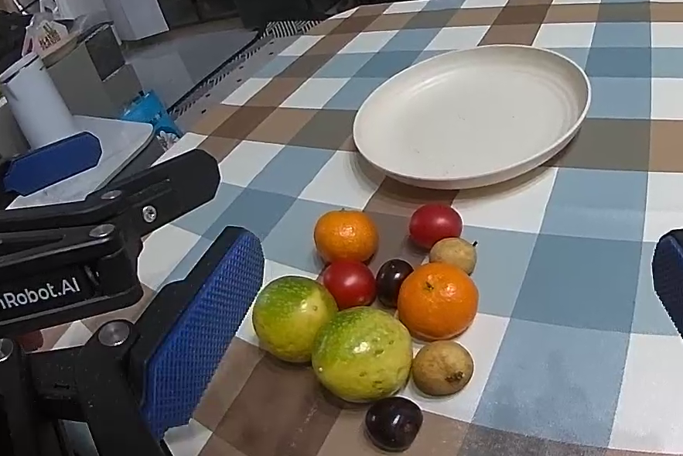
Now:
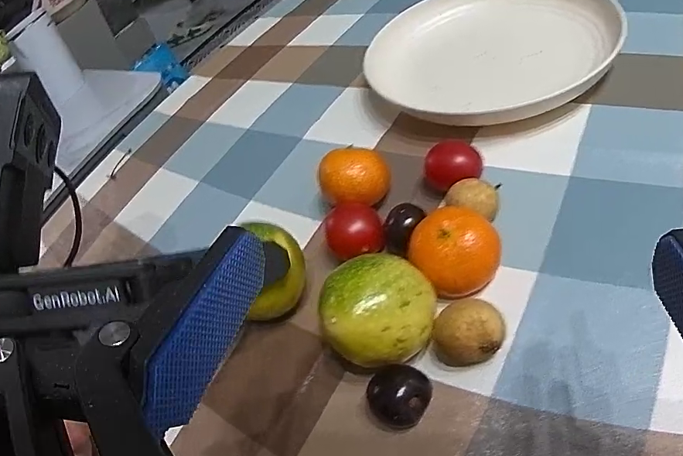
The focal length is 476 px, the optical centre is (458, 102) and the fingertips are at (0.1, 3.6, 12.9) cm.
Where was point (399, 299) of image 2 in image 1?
[373, 348]
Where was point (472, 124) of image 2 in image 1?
[453, 187]
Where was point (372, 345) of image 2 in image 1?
[354, 387]
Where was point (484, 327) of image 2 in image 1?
[448, 364]
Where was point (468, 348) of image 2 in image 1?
[436, 382]
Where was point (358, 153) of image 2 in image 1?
[349, 215]
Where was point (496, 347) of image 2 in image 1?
[464, 381]
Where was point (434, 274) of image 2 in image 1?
[418, 321]
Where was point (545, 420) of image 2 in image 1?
[519, 441]
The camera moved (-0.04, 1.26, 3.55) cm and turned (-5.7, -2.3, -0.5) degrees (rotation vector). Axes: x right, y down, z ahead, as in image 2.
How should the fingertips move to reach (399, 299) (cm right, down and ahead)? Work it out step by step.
In image 1: (373, 348)
Lens distortion: too large to triangulate
Estimated depth ≈ 17.1 cm
Right of the camera ≈ -2.3 cm
Down from the camera ≈ 7.6 cm
Offset = (right, down, depth) - fingertips = (-2.3, 7.6, 17.1) - (0.1, 3.6, 12.9) = (-2.4, 4.0, 4.2) cm
Between the fingers? no
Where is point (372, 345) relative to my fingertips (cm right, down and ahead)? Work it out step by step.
In image 1: (354, 387)
Lens distortion: too large to triangulate
Estimated depth ≈ 16.2 cm
Right of the camera ≈ -3.3 cm
Down from the camera ≈ 9.2 cm
Offset = (right, down, depth) - fingertips = (-3.3, 9.2, 16.2) - (0.1, 3.6, 12.9) = (-3.4, 5.6, 3.3) cm
Between the fingers? no
